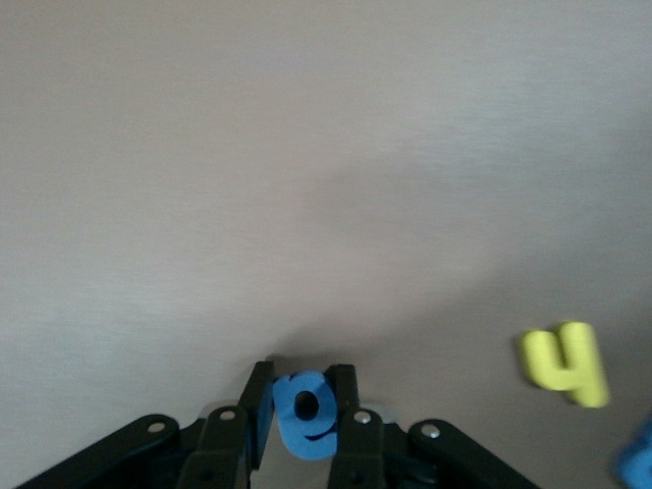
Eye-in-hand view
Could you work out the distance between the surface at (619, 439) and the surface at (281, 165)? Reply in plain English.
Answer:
Best guess: 6.9 inches.
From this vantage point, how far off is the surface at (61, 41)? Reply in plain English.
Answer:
It's about 6.4 inches away.
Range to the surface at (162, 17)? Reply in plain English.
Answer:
Close to 6.4 inches.
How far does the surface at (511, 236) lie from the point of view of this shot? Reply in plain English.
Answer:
Close to 6.3 inches.
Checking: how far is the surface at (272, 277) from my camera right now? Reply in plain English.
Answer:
The camera is 6.3 inches from the surface at (272, 277).
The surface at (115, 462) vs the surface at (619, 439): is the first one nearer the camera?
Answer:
yep
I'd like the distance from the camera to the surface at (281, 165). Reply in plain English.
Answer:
Roughly 6.3 inches from the viewpoint.
